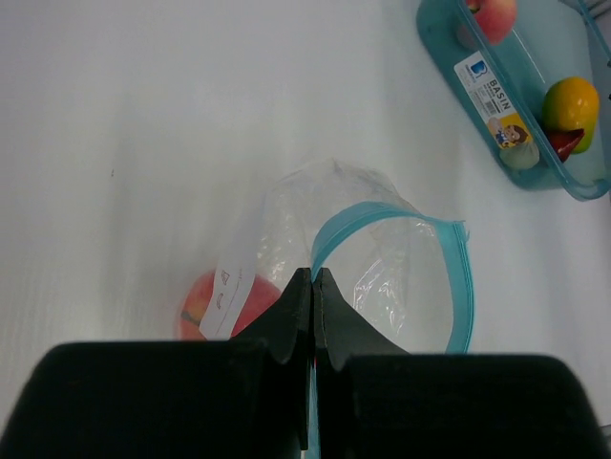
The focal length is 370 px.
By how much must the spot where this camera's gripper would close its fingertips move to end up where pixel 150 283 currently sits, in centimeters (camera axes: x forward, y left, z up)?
(14.8, 12.9, -2.3)

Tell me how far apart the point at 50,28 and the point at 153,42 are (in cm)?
7.6

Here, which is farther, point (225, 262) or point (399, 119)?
point (399, 119)

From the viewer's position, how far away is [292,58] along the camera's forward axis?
0.391 meters

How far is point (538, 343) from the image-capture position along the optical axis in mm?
490

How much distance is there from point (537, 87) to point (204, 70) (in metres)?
0.515

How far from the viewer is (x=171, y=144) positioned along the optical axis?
321 mm

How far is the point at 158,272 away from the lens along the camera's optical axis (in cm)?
30.1

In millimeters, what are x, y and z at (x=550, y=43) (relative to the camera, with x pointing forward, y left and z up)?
(613, -399, 310)

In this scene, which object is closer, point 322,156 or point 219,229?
point 219,229

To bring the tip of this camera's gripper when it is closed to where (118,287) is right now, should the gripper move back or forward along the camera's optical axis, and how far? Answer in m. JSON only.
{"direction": "forward", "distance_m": 0.137}

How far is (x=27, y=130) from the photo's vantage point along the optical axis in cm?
27.6

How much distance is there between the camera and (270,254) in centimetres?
30.3

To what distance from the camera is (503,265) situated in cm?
48.3

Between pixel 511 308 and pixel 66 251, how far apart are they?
19.35 inches

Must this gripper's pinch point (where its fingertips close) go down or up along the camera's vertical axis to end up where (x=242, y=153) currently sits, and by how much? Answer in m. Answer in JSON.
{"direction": "up", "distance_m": 0.091}

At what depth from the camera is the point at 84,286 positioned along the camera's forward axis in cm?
27.7

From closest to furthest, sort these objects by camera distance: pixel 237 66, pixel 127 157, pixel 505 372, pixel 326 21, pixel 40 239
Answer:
pixel 505 372
pixel 40 239
pixel 127 157
pixel 237 66
pixel 326 21

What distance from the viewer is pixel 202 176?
1.079ft

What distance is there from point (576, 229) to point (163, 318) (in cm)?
59.8

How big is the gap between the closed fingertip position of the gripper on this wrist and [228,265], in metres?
0.166

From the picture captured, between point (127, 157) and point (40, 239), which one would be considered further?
point (127, 157)

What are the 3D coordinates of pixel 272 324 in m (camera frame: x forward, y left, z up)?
(0.089, 0.009, -0.023)

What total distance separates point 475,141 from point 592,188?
151 millimetres

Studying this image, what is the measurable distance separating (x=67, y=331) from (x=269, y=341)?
0.257 meters

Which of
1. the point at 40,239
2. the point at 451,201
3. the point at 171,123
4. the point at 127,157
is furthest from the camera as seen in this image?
the point at 451,201

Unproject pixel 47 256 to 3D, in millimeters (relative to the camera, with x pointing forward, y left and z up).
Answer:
(269, 192, -19)
